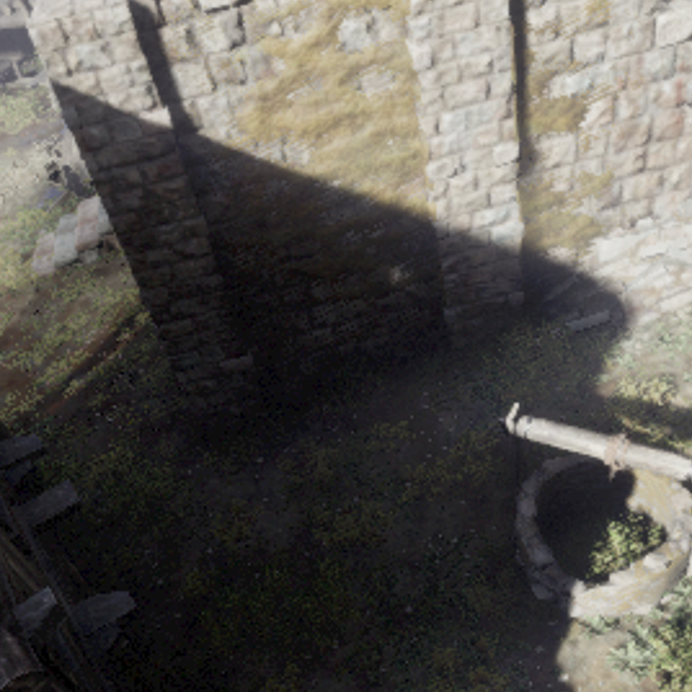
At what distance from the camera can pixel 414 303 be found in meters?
14.3

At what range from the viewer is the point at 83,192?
25.3m

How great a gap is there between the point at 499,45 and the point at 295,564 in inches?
307

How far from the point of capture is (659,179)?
13679 millimetres

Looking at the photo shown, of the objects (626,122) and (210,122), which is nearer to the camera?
(210,122)

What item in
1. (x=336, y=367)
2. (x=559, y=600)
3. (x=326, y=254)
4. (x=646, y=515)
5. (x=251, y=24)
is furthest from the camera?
(x=336, y=367)

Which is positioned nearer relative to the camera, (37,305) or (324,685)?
(324,685)

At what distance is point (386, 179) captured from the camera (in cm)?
1281

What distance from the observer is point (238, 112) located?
1187 cm

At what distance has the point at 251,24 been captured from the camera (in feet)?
37.0

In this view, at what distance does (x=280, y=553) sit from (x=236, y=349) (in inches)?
140

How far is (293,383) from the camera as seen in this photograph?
14931 mm

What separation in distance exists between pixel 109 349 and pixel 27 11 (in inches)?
644

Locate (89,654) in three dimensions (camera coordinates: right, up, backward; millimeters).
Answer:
(-2511, -3023, -7659)

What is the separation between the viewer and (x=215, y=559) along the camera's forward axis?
1279 centimetres

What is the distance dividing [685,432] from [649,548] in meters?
2.11

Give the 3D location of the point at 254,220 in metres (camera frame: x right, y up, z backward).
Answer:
(-1.43, 1.85, -12.92)

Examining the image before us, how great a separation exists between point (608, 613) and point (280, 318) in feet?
23.6

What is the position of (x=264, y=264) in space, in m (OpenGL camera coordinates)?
(-1.32, 1.23, -13.36)

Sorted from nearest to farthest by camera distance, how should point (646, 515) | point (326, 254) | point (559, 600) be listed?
point (559, 600)
point (646, 515)
point (326, 254)

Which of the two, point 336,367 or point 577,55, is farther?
point 336,367

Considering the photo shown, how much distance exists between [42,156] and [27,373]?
11.7 metres

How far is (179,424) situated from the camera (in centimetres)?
1592
